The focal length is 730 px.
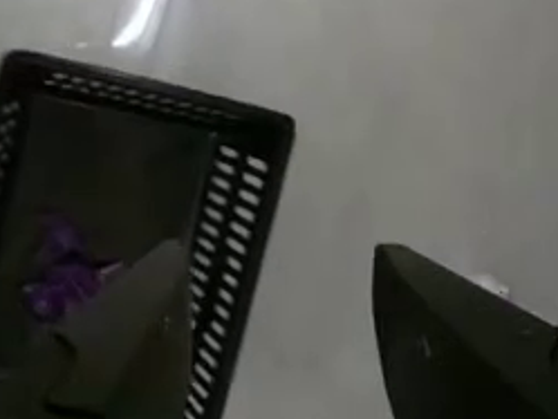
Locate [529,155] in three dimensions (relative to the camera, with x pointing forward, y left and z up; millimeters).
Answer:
(394, -132, 29)

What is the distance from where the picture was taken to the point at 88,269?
0.313m

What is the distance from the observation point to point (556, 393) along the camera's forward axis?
0.067 metres

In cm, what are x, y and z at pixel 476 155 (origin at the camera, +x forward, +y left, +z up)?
(38.1, -10.0, 2.8)

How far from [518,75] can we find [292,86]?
12.6 centimetres

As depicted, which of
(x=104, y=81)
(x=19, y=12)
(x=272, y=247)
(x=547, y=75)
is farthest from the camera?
(x=547, y=75)

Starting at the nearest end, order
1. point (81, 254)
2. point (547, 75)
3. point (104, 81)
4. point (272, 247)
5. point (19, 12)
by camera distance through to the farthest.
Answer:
point (104, 81)
point (19, 12)
point (81, 254)
point (272, 247)
point (547, 75)

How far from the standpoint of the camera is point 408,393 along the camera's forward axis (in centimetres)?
9.5

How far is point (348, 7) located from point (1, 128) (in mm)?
169

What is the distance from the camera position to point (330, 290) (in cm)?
36.8

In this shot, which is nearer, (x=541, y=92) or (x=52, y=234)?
(x=52, y=234)

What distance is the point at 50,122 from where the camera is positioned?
292 millimetres

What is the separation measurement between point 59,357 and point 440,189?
0.326m

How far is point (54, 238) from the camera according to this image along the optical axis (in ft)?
0.998

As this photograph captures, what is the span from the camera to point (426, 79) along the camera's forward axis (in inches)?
14.13

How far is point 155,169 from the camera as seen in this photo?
0.314 m

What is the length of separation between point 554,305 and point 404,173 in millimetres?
130

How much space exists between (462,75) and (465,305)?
0.299 m

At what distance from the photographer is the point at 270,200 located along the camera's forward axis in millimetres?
282

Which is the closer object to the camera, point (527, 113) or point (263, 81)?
point (263, 81)

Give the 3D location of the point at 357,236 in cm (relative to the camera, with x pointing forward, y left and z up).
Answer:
(36.6, -3.8, -1.2)

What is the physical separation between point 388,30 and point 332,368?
17.1cm

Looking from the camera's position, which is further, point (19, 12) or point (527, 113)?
point (527, 113)
